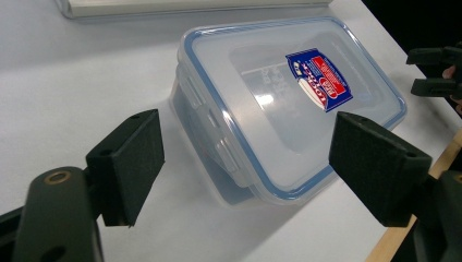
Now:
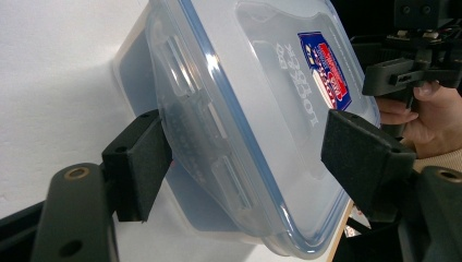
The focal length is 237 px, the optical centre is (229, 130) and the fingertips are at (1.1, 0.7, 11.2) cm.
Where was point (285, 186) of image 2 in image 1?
[263, 155]
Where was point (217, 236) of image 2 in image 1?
[245, 208]
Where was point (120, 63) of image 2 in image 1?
[173, 97]
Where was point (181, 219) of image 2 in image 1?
[218, 197]
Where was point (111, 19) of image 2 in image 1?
[169, 72]
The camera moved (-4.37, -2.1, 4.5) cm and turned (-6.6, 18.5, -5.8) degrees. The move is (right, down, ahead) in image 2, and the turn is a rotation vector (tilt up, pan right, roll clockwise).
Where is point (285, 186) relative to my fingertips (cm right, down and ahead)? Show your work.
In image 1: (263, 155)
Lens distortion: small
Without the rotation = (263, 155) rotated by (6.6, -18.5, 5.8) degrees = (185, 127)
Shift in x = 185 - 285 = -100 px
Pixels from centre = 185 - 229 = -44 px
Depth = (focal length * move right - pixels from centre * move ahead) / shift = (237 * (-4.37) - (-44) * 4.5) / (-100) = (-1035.69 - (-198)) / (-100) = -837.69 / (-100) = 8.4 cm
Right of the camera = (x - centre x) * depth / focal length = (285 - 229) * 8.4 / 237 = 2.0 cm
Down from the camera = (y - centre y) * depth / focal length = (186 - 130) * 8.4 / 237 = 2.0 cm
From the fingertips = (right, down, depth) - fingertips = (2.0, 2.0, 8.4) - (1.1, 0.7, 11.2) = (0.9, 1.3, -2.8) cm
Between the fingers? maybe
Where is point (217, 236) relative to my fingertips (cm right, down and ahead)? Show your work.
In image 1: (245, 208)
Lens distortion: small
Without the rotation = (245, 208) rotated by (6.6, -18.5, 5.8) degrees = (161, 178)
Shift in y = 178 - 236 = -58 px
Pixels from centre = 178 - 130 = 48 px
Depth = (focal length * move down - pixels from centre * move ahead) / shift = (237 * (-2.1) - 48 * 4.5) / (-58) = (-497.7 - 216) / (-58) = -713.7 / (-58) = 12.3 cm
Right of the camera = (x - centre x) * depth / focal length = (217 - 229) * 12.3 / 237 = -0.6 cm
Down from the camera = (y - centre y) * depth / focal length = (236 - 130) * 12.3 / 237 = 5.5 cm
From the fingertips = (right, down, depth) - fingertips = (-0.6, 5.5, 12.3) - (1.1, 0.7, 11.2) = (-1.7, 4.8, 1.1) cm
Between the fingers? no
